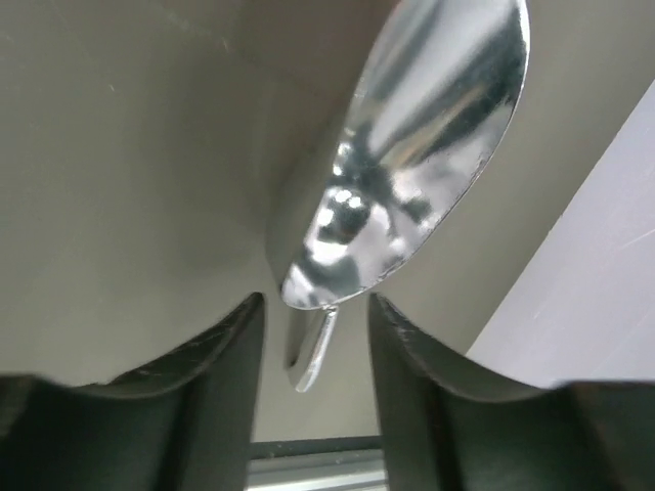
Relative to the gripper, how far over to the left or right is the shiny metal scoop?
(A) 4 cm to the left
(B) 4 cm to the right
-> (B)
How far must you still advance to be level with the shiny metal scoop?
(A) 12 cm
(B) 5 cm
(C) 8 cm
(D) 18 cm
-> (B)
